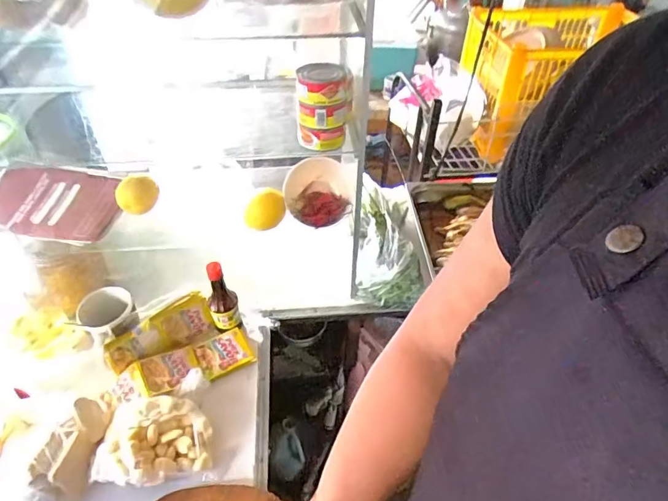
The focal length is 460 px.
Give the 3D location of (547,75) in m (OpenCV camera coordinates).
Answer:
(0.474, -0.388, 1.030)

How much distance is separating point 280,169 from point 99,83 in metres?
0.352

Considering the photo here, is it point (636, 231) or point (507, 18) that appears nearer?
point (636, 231)

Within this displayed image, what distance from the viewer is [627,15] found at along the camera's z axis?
1248mm

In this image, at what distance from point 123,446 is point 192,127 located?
57.0 centimetres

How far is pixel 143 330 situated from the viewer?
0.720 meters

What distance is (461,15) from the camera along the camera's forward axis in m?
2.338

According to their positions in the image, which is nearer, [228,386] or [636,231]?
[636,231]

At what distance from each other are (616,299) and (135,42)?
0.708m

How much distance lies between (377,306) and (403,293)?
5.0cm

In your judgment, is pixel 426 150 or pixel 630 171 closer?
pixel 630 171

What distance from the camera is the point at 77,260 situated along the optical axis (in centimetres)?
75.4

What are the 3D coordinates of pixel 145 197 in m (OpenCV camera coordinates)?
(-0.286, -0.081, 0.704)

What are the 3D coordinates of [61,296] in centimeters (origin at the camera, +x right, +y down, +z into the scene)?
(-47.0, 7.9, 80.0)

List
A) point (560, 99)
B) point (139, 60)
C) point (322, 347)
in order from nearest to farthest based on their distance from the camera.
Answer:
point (560, 99)
point (139, 60)
point (322, 347)

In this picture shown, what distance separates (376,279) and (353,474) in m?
0.430

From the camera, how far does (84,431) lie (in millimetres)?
605

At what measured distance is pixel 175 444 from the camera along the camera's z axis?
626mm

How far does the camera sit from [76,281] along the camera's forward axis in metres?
0.811

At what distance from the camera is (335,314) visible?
0.835m

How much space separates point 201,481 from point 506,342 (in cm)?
52.3

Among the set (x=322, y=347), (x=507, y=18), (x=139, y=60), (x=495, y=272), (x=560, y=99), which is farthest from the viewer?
(x=507, y=18)

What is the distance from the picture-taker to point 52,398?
628 mm
